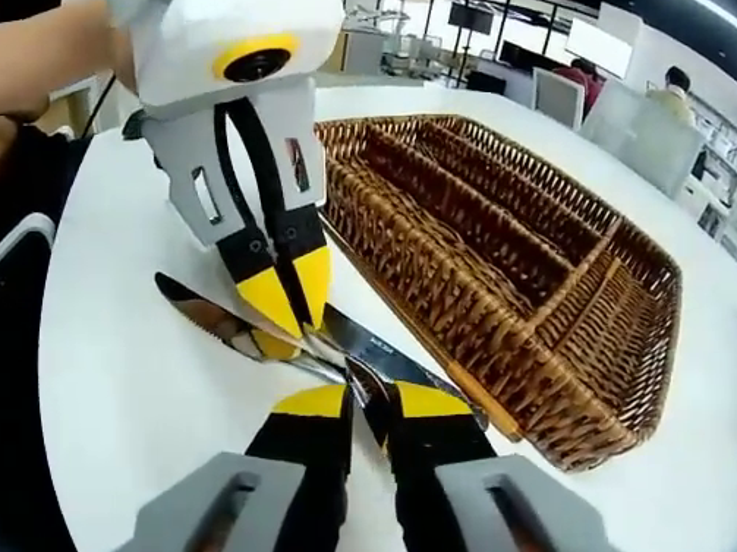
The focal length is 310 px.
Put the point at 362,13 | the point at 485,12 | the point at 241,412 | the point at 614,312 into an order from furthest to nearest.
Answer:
the point at 362,13
the point at 485,12
the point at 614,312
the point at 241,412

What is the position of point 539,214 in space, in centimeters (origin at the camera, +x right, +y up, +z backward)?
(16.3, 5.5, -25.8)

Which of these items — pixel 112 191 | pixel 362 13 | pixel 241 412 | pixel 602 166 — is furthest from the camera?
pixel 362 13

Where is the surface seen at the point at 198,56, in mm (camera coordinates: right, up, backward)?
(-47, 59, -60)

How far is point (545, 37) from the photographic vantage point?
3223 millimetres

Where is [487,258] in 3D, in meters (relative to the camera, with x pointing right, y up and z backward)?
(0.092, 0.012, -0.229)

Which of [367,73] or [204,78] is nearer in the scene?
[204,78]

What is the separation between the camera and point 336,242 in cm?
23.2

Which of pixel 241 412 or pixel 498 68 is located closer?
pixel 241 412

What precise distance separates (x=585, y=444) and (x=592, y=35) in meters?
3.028

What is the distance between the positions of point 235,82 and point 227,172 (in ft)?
0.165

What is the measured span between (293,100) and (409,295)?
0.418 ft

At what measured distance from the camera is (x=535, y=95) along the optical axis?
1.608m

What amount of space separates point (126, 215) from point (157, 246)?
0.068 m

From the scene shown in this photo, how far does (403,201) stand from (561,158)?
444mm

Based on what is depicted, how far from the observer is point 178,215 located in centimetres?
22.7

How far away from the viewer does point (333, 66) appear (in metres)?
3.857

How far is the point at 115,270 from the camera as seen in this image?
0.577 ft

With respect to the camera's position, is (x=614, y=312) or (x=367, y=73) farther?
(x=367, y=73)

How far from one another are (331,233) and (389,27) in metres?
5.801

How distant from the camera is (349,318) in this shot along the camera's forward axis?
185mm

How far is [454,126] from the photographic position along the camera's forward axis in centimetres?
37.1

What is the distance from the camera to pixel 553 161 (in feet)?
1.530
